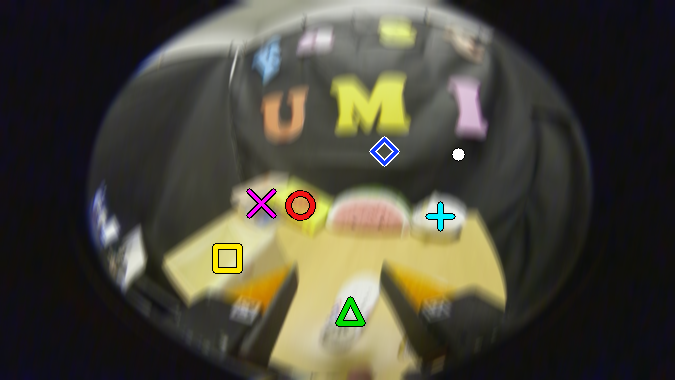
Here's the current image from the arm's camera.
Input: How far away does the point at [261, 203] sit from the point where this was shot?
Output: The distance from the camera to the point at [261, 203] is 68.0 cm.
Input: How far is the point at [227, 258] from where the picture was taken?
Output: The point at [227, 258] appears at a camera distance of 39.2 cm.
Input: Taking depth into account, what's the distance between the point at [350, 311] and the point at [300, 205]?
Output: distance from the point at [350, 311] to the point at [300, 205] is roughly 49.5 cm
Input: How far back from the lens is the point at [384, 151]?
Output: The depth of the point at [384, 151] is 76.2 cm.
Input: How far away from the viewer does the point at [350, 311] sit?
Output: From the look of it, the point at [350, 311] is 25.1 cm from the camera.
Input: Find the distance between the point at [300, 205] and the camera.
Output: The depth of the point at [300, 205] is 66.2 cm.
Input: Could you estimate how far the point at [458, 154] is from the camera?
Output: The depth at the point at [458, 154] is 63.3 cm.
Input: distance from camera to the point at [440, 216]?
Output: Looking through the camera, the point at [440, 216] is about 47.0 cm away.
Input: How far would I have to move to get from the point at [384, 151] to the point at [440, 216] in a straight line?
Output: Measured in 3D, the distance from the point at [384, 151] to the point at [440, 216] is 44.1 cm.
